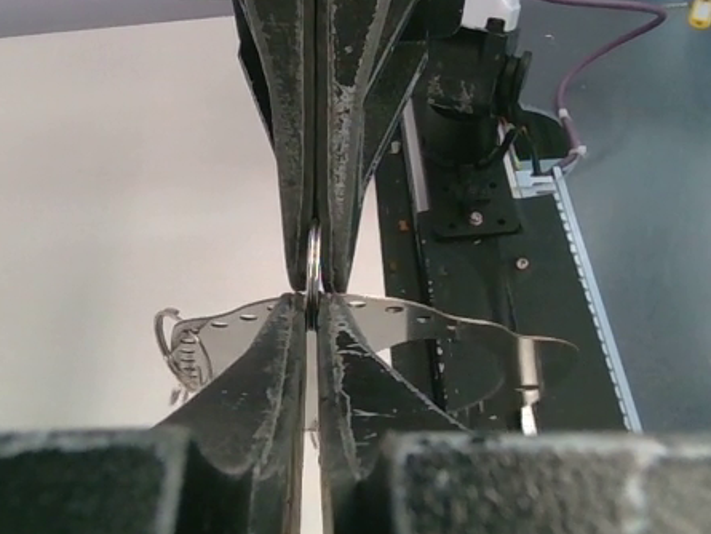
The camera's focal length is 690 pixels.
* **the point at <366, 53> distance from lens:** 5 inches
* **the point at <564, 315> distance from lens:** 21 inches
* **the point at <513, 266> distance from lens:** 22 inches
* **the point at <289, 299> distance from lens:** 6 inches
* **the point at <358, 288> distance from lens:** 22 inches
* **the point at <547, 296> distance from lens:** 21 inches
